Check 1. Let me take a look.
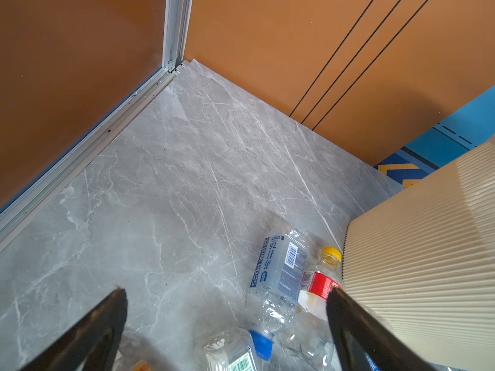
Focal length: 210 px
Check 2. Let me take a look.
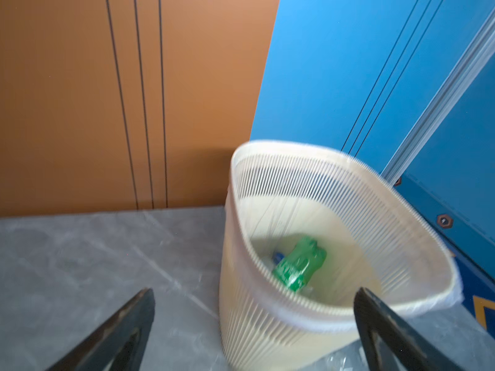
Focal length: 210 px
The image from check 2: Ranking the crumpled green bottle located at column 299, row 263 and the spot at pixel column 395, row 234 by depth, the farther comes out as the crumpled green bottle located at column 299, row 263.
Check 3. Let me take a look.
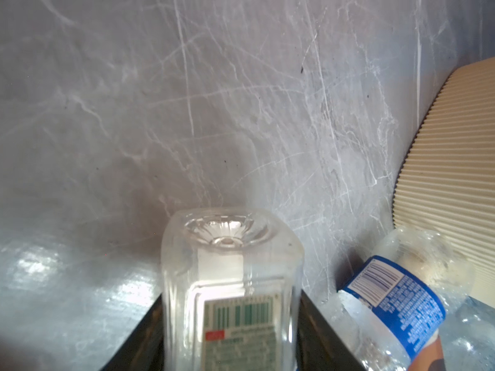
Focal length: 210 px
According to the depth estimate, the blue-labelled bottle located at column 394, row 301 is 6 inches from the camera.
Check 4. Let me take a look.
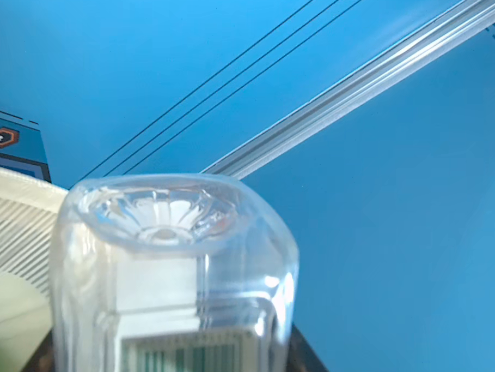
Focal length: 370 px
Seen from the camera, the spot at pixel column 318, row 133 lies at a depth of 30 inches.
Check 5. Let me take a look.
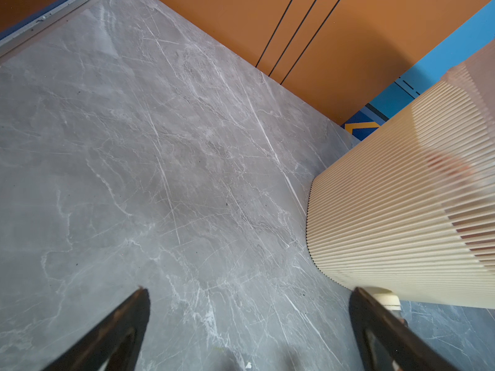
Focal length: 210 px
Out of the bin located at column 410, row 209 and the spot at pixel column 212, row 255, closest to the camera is the bin located at column 410, row 209.
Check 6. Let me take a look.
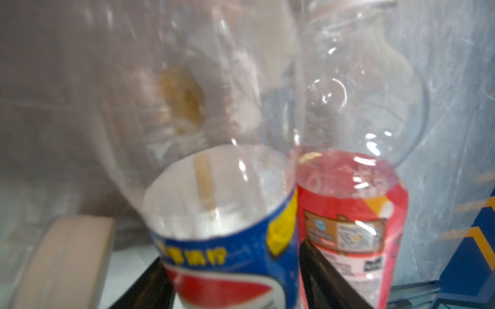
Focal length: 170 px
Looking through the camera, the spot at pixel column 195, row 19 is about 3 inches away.
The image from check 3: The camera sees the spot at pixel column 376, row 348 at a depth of 6 inches.
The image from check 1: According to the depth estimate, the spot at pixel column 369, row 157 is 24 inches from the camera.
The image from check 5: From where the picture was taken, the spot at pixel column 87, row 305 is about 8 inches away.
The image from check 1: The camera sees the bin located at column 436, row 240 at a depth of 11 inches.
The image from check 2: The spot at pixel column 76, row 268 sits 17 inches from the camera.
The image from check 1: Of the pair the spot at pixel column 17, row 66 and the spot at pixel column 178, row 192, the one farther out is the spot at pixel column 178, row 192.
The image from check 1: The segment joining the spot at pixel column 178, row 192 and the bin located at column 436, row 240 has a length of 14 inches.
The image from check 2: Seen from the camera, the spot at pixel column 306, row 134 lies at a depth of 23 inches.
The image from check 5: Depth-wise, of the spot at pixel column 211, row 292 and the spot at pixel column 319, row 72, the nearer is the spot at pixel column 211, row 292.
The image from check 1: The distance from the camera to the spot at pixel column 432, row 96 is 18 inches.
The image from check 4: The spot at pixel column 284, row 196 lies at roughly 30 inches from the camera.
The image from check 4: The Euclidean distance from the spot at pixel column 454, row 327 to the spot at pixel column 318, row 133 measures 14 inches.
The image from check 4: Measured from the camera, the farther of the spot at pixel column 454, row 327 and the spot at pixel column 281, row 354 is the spot at pixel column 454, row 327.
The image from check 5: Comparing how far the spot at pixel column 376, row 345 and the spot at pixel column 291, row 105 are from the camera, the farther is the spot at pixel column 291, row 105.
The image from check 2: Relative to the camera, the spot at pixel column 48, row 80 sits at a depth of 14 inches.
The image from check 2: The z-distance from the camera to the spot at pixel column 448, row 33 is 20 inches.
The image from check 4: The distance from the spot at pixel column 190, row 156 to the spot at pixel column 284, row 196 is 8 inches.
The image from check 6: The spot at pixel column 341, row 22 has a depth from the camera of 4 inches.
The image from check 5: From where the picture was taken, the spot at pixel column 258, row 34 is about 17 inches away.
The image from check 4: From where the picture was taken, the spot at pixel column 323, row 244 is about 29 inches away.
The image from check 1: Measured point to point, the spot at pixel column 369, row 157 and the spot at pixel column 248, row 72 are 15 inches apart.
